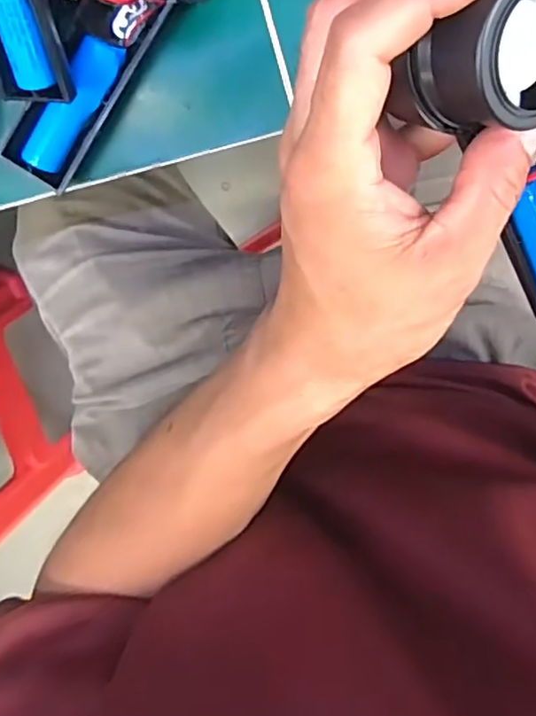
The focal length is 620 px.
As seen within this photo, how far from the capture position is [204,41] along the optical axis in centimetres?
29.3

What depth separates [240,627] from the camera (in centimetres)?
28.4

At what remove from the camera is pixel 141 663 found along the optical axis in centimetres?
28.2

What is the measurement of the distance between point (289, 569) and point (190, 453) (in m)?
0.073

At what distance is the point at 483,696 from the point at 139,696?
0.122 m

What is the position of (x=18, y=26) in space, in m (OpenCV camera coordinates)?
(-0.104, -0.138, 0.241)

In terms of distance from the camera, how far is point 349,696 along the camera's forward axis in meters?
0.246

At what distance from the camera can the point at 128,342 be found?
1.581 feet

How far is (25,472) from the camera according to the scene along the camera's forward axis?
0.943 m

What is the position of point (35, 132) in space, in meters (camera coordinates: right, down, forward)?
(-0.111, -0.110, 0.290)

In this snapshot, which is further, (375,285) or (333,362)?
(333,362)

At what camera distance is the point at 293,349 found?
0.228 metres

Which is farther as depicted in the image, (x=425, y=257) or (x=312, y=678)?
(x=312, y=678)

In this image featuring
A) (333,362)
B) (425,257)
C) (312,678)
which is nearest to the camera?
(425,257)

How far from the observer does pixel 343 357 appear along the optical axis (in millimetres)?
214

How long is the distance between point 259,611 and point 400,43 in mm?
233

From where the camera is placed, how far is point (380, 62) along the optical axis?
0.154 metres

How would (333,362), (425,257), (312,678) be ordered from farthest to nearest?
(312,678) → (333,362) → (425,257)

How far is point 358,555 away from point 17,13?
10.86 inches

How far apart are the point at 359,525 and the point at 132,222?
0.317 metres

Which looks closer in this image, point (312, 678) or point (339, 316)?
point (339, 316)

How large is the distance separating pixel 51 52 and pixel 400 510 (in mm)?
264

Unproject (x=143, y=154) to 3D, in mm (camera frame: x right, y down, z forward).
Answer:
(-65, -109, 317)
